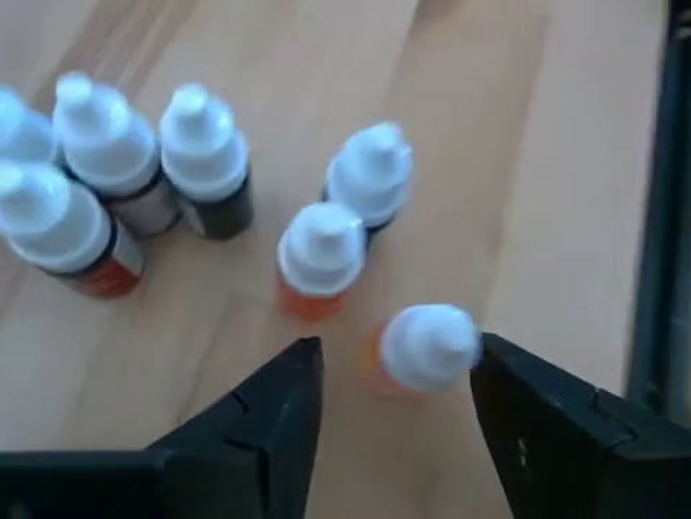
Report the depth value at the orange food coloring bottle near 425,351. 4 inches
